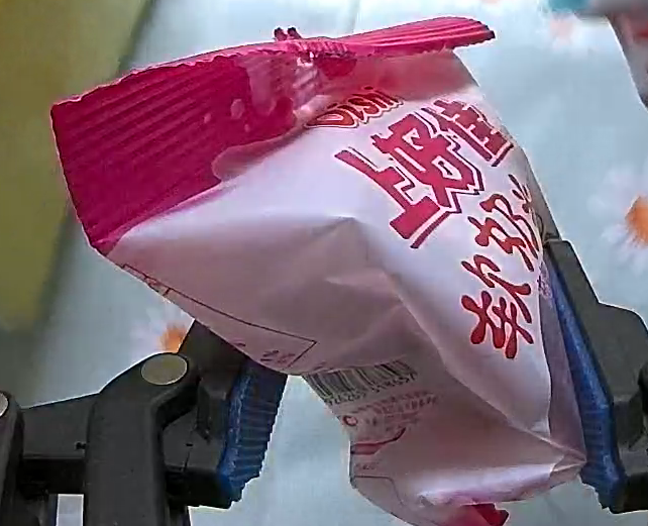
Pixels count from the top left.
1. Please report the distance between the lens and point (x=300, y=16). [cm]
26.6
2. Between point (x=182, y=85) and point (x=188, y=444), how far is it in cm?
4.6
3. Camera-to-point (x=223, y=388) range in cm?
8.6
